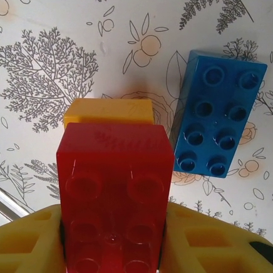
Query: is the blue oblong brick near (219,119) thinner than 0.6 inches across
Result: no
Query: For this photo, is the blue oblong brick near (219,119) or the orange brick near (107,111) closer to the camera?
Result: That would be the orange brick.
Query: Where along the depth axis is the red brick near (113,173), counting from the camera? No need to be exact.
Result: Roughly 7 centimeters from the viewpoint.
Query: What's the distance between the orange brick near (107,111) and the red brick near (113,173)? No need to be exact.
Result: ~3 centimeters
